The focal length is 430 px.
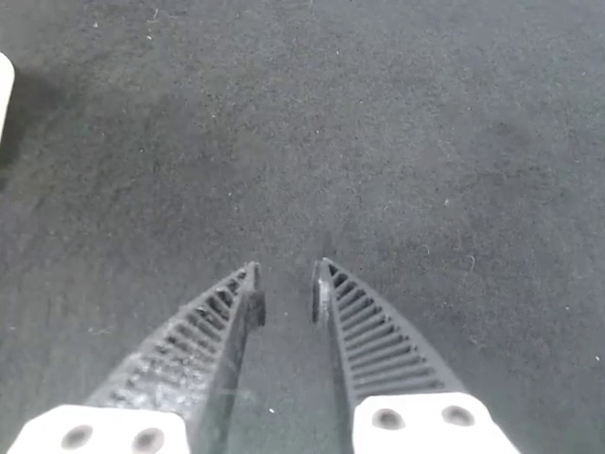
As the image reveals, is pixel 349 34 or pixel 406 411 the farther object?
pixel 349 34

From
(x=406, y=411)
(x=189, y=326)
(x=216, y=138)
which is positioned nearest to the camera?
(x=406, y=411)

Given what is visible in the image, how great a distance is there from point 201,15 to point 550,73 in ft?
0.559

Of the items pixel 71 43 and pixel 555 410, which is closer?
pixel 555 410

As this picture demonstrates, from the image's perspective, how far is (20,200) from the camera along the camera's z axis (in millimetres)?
184

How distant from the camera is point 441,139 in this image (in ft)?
0.627

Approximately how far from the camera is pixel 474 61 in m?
0.204

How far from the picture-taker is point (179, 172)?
7.38 inches

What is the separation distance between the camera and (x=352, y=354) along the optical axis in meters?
0.098

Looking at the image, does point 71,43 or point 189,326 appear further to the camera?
point 71,43

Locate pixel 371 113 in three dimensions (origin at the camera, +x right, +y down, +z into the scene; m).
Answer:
(0.034, -0.049, 0.196)

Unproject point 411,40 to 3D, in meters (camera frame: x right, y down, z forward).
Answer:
(0.056, -0.088, 0.209)

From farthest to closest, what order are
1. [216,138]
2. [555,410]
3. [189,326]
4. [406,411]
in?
1. [216,138]
2. [555,410]
3. [189,326]
4. [406,411]

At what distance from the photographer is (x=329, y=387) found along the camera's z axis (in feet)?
0.521

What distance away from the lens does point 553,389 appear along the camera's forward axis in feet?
0.515

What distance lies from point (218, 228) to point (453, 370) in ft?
0.348

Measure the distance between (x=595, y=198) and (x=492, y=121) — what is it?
53 mm

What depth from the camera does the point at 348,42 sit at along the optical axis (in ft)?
0.687

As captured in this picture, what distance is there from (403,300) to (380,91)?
97 mm

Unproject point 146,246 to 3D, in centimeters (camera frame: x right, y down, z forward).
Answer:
(-6.2, 1.0, 17.6)

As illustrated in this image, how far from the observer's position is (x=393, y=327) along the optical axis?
0.105 meters

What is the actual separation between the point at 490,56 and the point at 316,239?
0.123 meters

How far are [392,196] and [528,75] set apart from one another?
3.57 inches
